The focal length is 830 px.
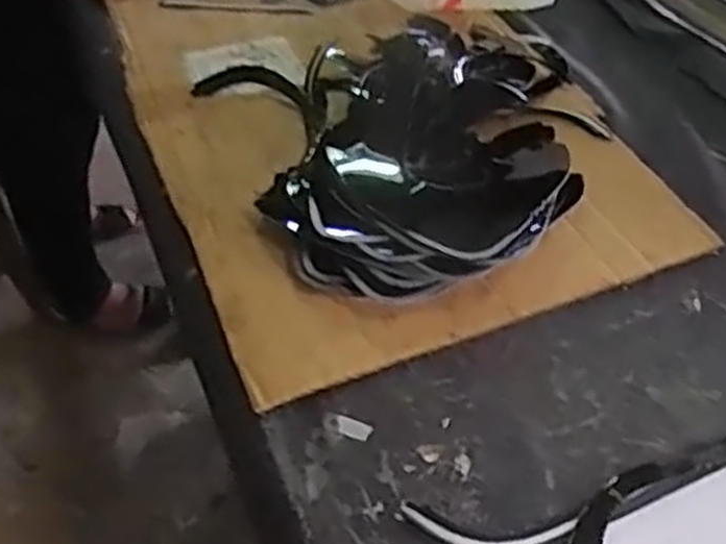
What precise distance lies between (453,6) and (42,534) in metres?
1.089

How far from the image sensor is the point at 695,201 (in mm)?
711

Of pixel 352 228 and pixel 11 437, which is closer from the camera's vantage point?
pixel 352 228

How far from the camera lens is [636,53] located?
34.41 inches

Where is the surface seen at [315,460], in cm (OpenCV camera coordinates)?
(-2.8, 11.8, 53.4)

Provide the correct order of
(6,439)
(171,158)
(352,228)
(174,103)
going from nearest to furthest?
(352,228) → (171,158) → (174,103) → (6,439)

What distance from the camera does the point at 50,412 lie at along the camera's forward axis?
1629mm

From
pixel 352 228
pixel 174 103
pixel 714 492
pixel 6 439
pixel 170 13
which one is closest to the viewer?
pixel 714 492

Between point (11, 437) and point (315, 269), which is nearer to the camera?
point (315, 269)

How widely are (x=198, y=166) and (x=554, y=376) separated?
1.255 ft

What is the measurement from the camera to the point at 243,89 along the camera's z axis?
859mm

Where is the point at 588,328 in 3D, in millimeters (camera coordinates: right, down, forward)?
(166, 42, 594)

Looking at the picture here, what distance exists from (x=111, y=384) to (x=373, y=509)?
1258 millimetres

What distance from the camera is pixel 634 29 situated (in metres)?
0.900

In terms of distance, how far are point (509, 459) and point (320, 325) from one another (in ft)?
0.547

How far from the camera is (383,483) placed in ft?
1.693

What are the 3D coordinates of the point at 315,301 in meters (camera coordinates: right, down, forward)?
(-0.033, 0.022, 0.618)

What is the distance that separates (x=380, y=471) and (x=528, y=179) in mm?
281

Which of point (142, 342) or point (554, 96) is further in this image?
point (142, 342)

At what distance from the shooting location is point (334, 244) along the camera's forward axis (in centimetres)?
61.5

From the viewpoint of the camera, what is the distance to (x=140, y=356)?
5.611 feet

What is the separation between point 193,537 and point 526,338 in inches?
36.57

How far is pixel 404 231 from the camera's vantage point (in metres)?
0.614
